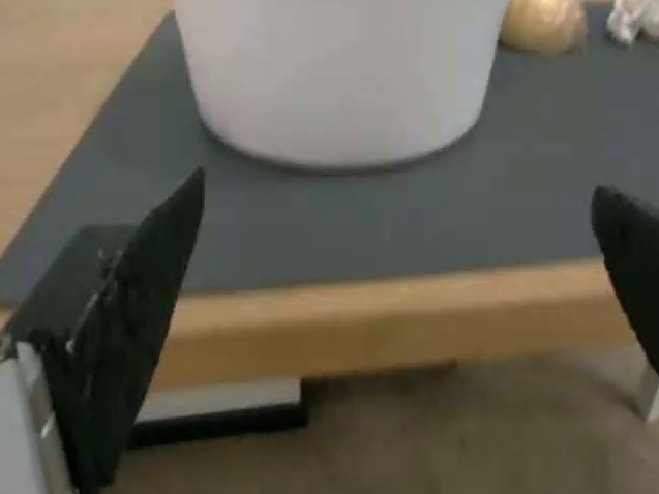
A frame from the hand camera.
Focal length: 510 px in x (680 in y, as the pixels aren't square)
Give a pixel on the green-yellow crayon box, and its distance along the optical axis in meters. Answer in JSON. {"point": null, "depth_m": null}
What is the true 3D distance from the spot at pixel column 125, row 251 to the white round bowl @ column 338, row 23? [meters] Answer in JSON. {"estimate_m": 0.158}
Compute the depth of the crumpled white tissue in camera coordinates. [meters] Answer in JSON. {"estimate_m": 0.430}
